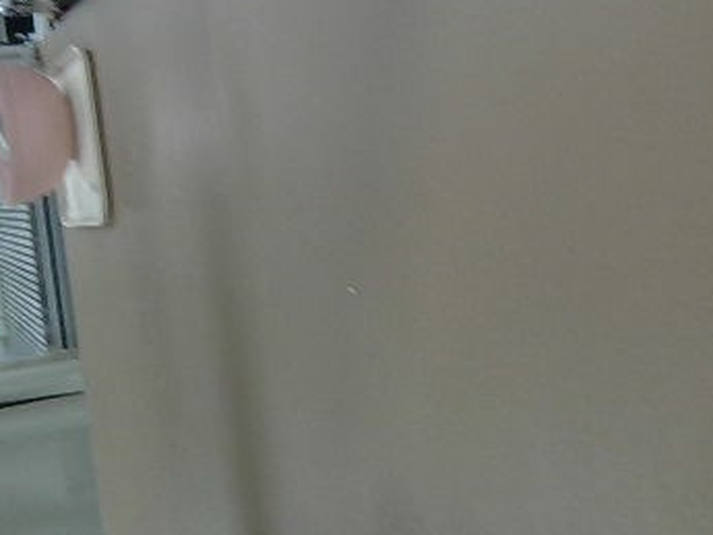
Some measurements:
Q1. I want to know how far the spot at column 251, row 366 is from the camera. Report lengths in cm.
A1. About 76.4 cm

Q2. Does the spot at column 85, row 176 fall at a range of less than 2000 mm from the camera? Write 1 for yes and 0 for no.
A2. 1

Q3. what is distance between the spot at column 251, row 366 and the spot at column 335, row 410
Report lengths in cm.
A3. About 15.9 cm

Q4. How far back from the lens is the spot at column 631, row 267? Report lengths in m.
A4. About 0.354 m

